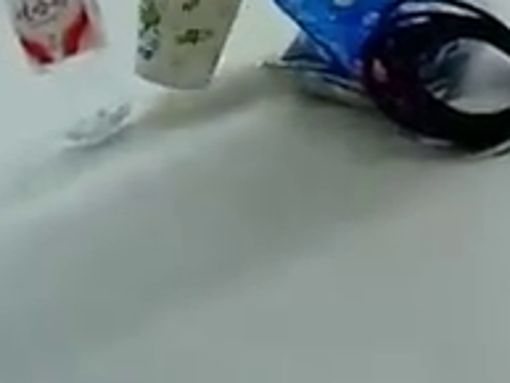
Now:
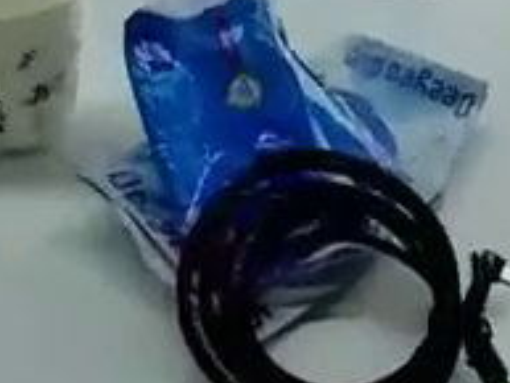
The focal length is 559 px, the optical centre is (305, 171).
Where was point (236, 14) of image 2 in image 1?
out of view
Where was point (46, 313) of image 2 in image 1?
[284, 159]
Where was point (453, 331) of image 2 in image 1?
out of view
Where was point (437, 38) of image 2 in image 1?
out of view
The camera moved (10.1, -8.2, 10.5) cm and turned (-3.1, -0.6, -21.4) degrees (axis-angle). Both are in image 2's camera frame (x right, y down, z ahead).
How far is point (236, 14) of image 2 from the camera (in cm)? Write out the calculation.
Match in image 1: out of view, so can't triangulate
Estimated depth ≈ 24.1 cm
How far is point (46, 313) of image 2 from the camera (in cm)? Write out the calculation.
Match in image 1: (284, 159)
Lens distortion: too large to triangulate
Estimated depth ≈ 20.0 cm
